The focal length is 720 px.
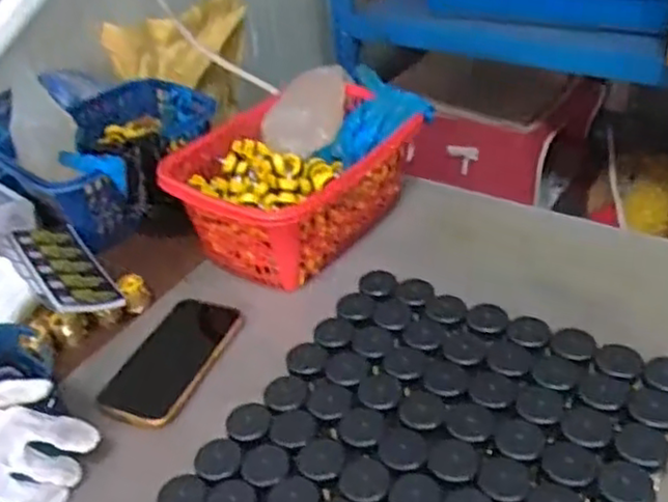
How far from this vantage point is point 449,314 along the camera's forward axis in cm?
59.8

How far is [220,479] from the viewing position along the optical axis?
48.7 centimetres

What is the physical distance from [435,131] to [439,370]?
3.500ft

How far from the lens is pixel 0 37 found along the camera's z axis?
1.957 feet

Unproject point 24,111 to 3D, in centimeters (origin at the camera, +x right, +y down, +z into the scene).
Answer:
(-36.1, -16.3, 83.3)

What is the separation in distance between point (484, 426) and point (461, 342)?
0.083 m

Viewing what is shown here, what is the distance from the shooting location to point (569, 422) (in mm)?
503

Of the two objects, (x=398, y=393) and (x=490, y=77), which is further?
(x=490, y=77)

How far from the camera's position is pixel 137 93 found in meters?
0.925

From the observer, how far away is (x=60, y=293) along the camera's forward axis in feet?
2.198

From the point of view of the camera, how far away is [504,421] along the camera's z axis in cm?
51.0

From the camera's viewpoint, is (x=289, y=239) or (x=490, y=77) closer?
(x=289, y=239)

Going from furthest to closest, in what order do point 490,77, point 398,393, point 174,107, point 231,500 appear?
point 490,77 → point 174,107 → point 398,393 → point 231,500

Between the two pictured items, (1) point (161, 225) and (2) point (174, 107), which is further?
(2) point (174, 107)

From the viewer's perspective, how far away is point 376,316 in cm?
60.0

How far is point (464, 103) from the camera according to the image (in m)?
1.729

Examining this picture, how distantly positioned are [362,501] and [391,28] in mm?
1157

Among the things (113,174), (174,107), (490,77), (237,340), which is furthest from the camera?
(490,77)

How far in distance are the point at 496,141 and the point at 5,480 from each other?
1.216 metres

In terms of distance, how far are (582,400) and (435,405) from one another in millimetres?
105

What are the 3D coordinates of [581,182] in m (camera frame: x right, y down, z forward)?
(0.617, -0.172, 1.784)

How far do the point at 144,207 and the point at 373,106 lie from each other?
278 millimetres

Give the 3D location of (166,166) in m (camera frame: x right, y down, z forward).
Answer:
(-0.172, -0.087, 0.733)
